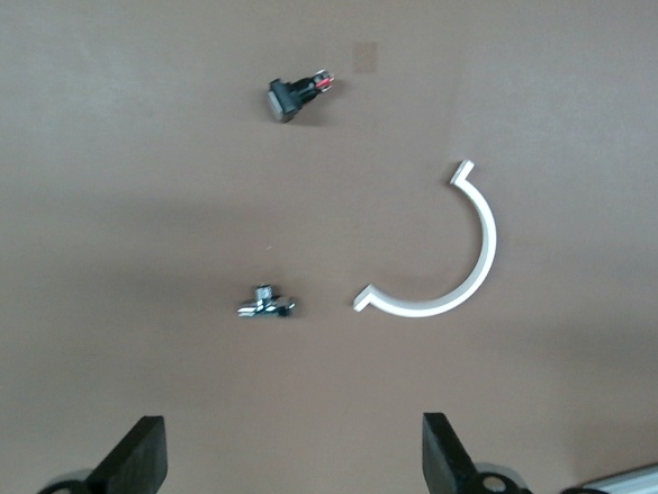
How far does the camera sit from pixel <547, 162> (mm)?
456 mm
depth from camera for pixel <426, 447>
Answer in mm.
139 mm
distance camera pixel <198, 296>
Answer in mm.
509 mm
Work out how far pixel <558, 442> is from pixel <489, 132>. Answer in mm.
379 mm
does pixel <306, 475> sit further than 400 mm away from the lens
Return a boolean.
True
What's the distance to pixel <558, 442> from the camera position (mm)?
521 mm
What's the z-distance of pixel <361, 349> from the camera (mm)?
511 mm
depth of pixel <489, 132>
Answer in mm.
454 mm
